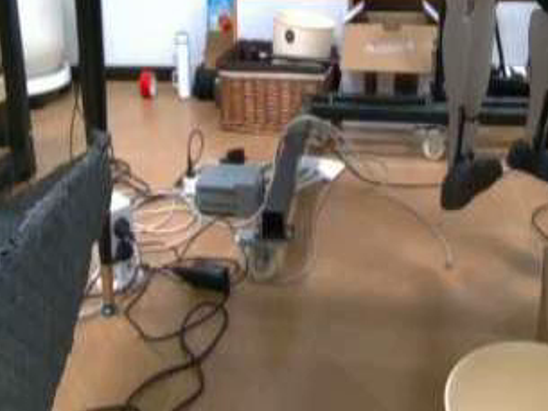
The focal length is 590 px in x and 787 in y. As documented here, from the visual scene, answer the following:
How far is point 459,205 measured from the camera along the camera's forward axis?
1307 millimetres

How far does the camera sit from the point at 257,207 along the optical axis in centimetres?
167.5

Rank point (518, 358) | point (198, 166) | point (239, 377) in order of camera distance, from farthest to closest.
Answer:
point (198, 166), point (239, 377), point (518, 358)

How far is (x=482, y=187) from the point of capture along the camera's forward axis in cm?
124.2

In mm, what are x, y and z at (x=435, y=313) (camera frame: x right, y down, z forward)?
(360, 177, 1294)

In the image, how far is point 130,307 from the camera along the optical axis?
4.420 feet

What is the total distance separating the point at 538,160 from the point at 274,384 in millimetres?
746

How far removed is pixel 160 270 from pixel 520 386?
3.071 ft

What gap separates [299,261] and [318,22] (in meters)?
0.966

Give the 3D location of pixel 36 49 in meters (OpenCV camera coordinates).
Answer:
(-1.037, -0.517, 2.565)

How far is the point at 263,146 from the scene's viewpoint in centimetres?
213.9

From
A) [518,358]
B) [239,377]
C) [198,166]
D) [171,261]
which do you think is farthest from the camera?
[198,166]

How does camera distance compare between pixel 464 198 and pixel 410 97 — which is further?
pixel 410 97

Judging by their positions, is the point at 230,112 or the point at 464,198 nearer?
the point at 464,198

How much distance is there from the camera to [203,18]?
9.135 ft

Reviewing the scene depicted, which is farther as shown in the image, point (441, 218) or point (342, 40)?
point (342, 40)

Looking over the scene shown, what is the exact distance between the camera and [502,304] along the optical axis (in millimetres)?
1312

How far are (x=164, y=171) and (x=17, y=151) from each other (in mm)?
469

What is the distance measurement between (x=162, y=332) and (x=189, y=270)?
0.169 m

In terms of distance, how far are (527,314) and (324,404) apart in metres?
0.515

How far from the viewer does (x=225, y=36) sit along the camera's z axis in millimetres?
2529

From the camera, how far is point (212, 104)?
2.552 metres

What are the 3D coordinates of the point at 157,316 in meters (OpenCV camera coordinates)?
(-0.255, 0.181, 1.309)
